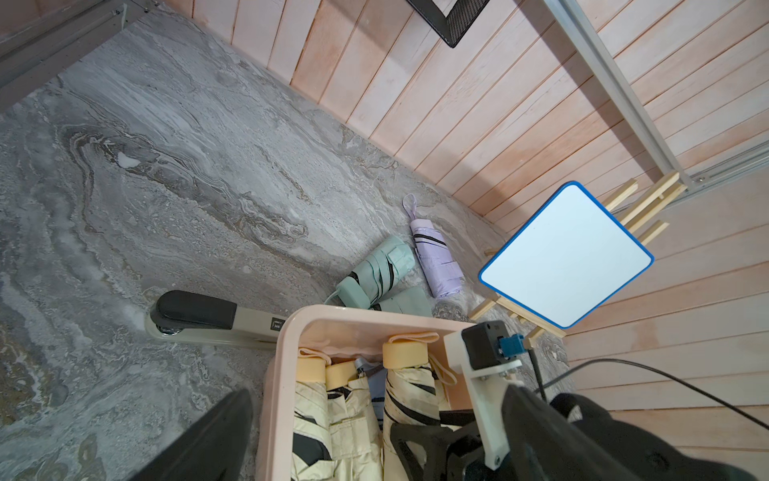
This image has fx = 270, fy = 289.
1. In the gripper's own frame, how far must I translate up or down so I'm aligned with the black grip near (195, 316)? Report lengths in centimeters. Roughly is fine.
8 centimeters down
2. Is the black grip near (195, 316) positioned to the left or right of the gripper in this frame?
Left
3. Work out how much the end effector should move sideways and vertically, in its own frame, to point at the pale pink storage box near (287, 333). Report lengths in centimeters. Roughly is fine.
7 centimeters to the left, 6 centimeters down
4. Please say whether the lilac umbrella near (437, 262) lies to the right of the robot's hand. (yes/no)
Yes
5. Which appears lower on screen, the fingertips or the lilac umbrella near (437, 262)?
The fingertips
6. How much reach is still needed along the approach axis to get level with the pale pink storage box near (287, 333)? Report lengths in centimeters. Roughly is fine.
9 centimeters
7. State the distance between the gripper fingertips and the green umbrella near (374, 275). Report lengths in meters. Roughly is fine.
0.32 meters
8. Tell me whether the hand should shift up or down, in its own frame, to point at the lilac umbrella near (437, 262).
Down
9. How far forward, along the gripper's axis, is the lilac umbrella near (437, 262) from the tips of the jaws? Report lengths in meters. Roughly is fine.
0.38 meters
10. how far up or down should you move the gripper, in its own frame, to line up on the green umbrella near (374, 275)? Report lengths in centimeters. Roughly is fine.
14 centimeters down
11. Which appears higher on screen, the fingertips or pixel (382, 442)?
The fingertips
